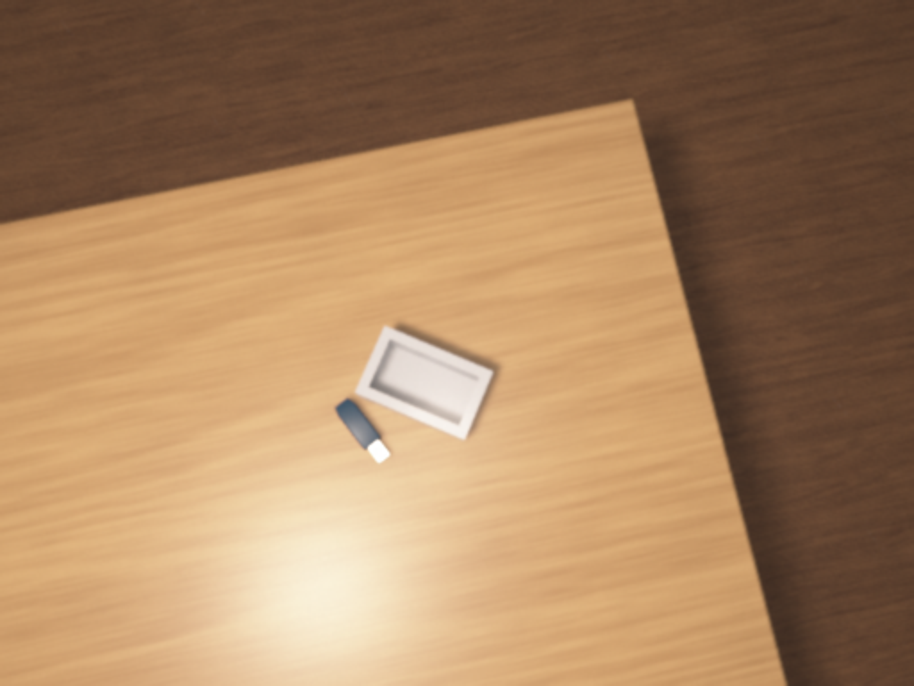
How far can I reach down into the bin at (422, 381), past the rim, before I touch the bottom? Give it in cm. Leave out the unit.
2.8
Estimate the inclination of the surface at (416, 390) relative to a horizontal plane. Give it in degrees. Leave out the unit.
0
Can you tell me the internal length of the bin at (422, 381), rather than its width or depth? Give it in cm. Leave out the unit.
6.1
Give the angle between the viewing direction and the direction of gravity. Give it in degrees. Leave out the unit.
9
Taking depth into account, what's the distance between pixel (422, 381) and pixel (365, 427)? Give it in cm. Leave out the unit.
4.8
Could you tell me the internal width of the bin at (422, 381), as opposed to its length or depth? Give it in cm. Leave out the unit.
3.3
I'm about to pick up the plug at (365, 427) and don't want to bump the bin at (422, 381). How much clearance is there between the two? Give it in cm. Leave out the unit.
0.5
